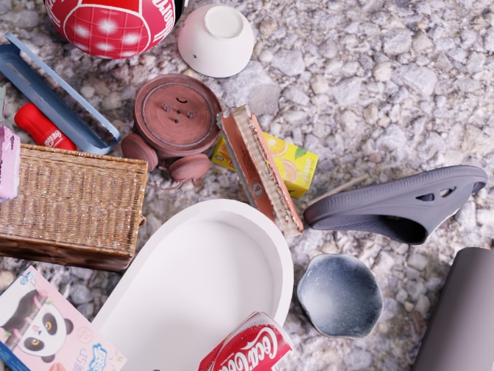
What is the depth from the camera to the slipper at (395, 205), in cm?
89.3
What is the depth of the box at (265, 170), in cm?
87.6
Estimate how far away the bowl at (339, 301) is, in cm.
84.3
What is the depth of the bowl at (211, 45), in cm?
99.1
